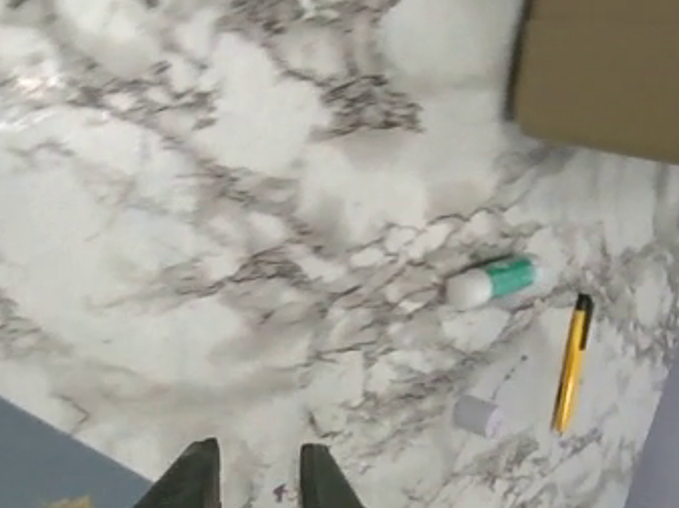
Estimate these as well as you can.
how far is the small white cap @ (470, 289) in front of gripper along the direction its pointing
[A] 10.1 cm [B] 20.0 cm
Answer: [B] 20.0 cm
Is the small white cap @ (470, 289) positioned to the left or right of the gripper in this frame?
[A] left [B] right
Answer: [B] right
